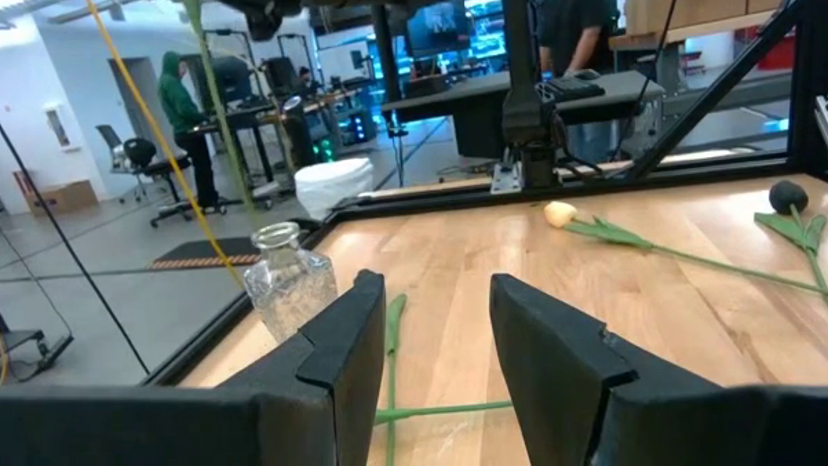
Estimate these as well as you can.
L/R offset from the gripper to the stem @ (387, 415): 0.02 m to the left
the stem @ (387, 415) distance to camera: 0.33 m
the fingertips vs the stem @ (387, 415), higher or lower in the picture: higher
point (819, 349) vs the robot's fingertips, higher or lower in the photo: lower
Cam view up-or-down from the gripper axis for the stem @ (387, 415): down
